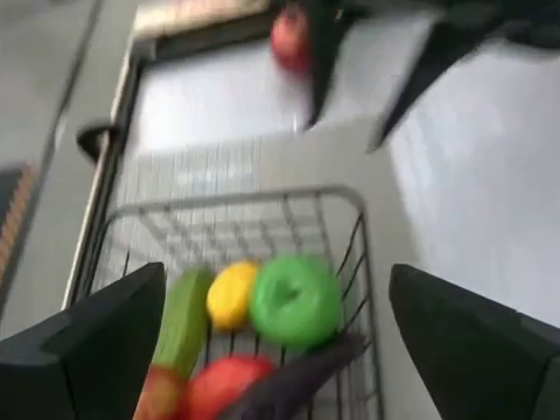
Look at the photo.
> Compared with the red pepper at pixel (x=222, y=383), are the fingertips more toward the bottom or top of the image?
top
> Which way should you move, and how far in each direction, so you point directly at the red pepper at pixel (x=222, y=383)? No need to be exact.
left 3 centimeters, down 17 centimeters
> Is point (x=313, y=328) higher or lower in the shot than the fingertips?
lower
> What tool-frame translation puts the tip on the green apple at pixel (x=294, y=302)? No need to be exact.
right 3 centimeters, down 11 centimeters, forward 16 centimeters
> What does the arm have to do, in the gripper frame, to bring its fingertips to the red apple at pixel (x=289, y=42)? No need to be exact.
right 4 centimeters, up 9 centimeters, forward 40 centimeters
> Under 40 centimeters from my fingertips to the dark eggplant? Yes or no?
yes
